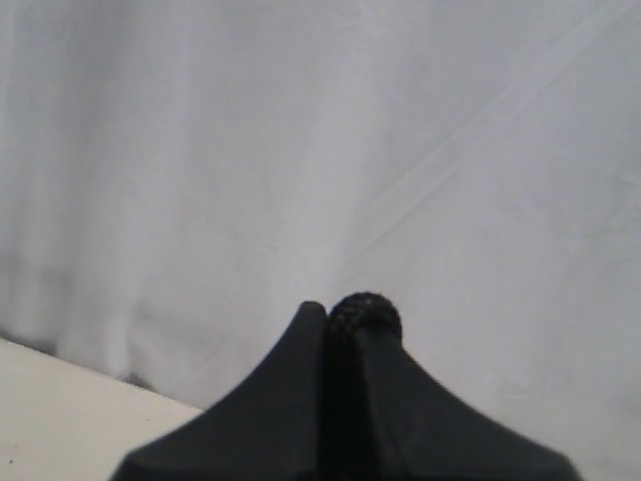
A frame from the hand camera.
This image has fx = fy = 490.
closest to lens, pixel x=561, y=465 or pixel x=594, y=337: pixel x=561, y=465
pixel x=543, y=282 observed depth: 21.0 in
lens-to-pixel x=405, y=464 distance: 2.1 in
Distance (pixel x=561, y=465, pixel x=543, y=282): 20.7 in
deeper of pixel x=144, y=347 and pixel x=632, y=422: pixel x=144, y=347
